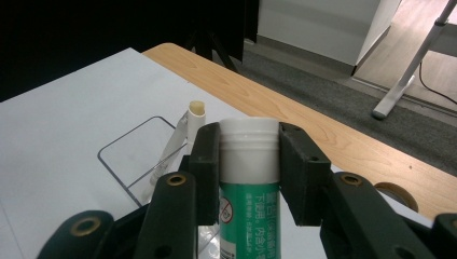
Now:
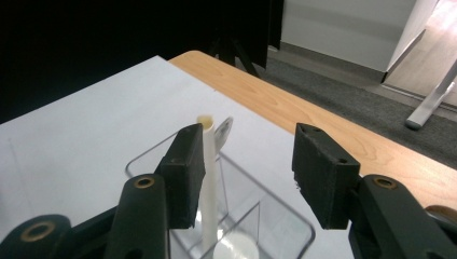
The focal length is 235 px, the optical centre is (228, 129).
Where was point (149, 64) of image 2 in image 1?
[121, 56]
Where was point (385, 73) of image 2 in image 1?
[354, 67]
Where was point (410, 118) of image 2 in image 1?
[376, 108]
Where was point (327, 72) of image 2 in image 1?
[301, 66]
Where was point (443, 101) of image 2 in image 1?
[405, 93]
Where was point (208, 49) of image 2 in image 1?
[184, 41]
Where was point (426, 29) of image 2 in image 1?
[391, 26]
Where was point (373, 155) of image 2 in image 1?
[333, 141]
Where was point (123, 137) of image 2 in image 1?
[96, 129]
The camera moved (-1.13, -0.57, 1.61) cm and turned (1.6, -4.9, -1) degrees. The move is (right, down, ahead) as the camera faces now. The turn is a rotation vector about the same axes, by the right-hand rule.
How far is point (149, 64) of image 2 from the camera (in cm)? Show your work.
Match in image 1: (121, 56)
Lens distortion: small
Corrected for the turn = (121, 56) rotated by (-1.6, 4.9, 1) degrees = (146, 64)
Shift in x = 146 - 149 = -3 px, too small to triangulate
Depth by eye ≈ 49.1 cm
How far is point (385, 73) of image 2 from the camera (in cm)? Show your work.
Match in image 1: (354, 67)
Lens distortion: small
Corrected for the turn = (354, 67) rotated by (-1.6, 4.9, 1) degrees = (381, 73)
Shift in x = 381 - 385 = -4 px, too small to triangulate
Depth by eye ≈ 136.7 cm
